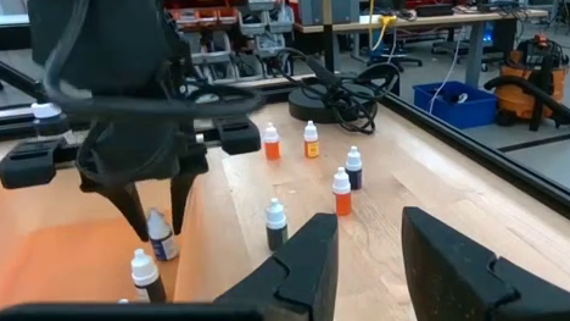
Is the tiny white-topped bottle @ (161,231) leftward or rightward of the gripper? left
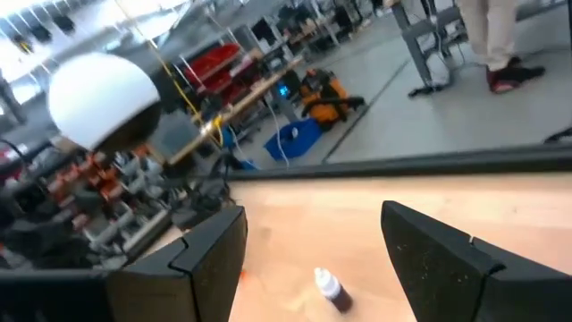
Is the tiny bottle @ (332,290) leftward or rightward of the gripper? right
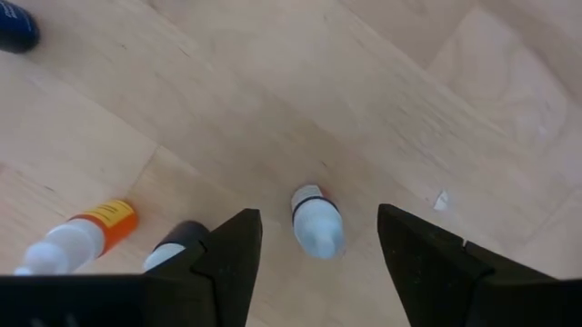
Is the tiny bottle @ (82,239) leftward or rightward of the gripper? left
